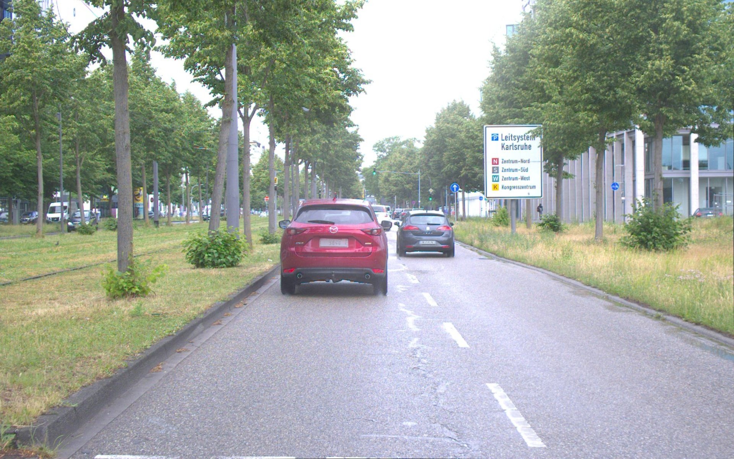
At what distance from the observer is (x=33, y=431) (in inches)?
310

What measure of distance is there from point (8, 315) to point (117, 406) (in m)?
6.97

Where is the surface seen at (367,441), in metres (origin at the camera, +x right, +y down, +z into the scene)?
(0.02, 1.40, 8.51)

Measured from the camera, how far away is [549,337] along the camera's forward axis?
15419mm

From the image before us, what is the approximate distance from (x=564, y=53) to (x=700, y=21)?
39.1 feet

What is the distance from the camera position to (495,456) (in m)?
8.02

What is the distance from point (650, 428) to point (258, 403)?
296 centimetres

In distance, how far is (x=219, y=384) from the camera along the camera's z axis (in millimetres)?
11030

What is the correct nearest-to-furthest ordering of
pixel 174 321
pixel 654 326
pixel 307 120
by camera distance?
1. pixel 174 321
2. pixel 654 326
3. pixel 307 120

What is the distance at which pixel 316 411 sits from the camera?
32.0ft

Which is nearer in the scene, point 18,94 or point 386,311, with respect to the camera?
point 386,311

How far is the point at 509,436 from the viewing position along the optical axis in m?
8.86

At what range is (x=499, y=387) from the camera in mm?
11165

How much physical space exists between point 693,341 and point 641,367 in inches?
104

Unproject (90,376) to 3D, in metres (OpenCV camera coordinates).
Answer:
(-2.10, 1.15, 10.00)

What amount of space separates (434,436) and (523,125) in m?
45.6

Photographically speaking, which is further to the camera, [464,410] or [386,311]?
[386,311]

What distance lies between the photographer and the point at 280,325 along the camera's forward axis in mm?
16556

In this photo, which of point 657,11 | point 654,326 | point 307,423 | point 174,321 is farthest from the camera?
point 657,11

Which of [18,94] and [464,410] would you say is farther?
[18,94]

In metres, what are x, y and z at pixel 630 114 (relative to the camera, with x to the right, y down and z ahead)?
(8.04, -3.31, 39.60)

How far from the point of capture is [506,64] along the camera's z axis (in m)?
58.6

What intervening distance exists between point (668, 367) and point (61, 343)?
5.86 metres
